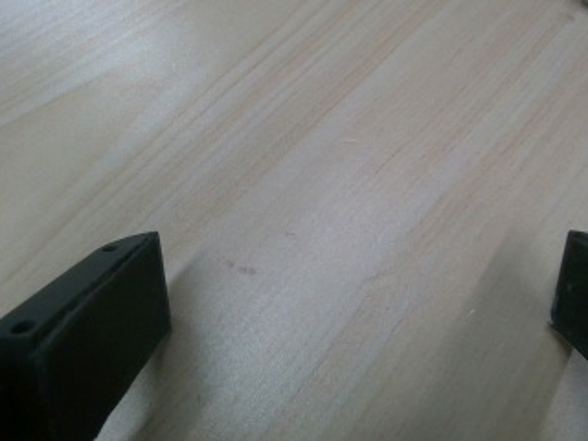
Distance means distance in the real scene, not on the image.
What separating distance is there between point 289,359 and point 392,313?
0.028 m

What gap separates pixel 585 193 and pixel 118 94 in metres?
0.149

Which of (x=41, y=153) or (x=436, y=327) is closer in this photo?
(x=436, y=327)

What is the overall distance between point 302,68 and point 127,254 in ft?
0.303

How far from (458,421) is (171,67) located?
0.136 m

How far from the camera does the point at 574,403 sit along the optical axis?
87 mm

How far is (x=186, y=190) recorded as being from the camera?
117mm

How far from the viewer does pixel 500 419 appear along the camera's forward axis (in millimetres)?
86

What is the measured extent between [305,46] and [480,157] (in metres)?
0.072

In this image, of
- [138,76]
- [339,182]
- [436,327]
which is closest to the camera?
[436,327]

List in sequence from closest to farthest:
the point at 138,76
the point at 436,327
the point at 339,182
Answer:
the point at 436,327 → the point at 339,182 → the point at 138,76

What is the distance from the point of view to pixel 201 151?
0.403 feet

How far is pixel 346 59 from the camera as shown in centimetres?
13.8

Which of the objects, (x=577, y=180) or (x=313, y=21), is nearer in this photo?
(x=577, y=180)

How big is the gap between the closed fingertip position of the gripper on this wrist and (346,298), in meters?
0.018

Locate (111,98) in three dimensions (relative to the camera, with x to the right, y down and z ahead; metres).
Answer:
(-0.060, -0.040, 0.134)

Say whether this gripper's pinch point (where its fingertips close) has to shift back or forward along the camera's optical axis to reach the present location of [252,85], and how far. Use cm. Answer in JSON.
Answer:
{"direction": "forward", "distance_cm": 2.2}

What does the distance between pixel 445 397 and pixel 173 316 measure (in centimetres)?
6.8

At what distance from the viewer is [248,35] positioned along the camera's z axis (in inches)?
5.72

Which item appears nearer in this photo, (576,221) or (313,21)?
(576,221)

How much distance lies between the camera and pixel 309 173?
4.63 inches

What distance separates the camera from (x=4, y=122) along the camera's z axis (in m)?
0.131

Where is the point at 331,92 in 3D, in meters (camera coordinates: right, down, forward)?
(0.013, -0.042, 0.132)

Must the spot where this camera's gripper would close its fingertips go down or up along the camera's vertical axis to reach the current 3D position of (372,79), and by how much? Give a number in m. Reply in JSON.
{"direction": "up", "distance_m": 0.055}

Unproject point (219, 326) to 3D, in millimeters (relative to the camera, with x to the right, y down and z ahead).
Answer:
(-18, 26, 99)

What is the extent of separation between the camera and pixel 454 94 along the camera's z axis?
5.09 inches

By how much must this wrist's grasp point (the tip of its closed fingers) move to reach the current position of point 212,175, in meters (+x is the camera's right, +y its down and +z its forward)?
(-0.041, -0.021, 0.006)
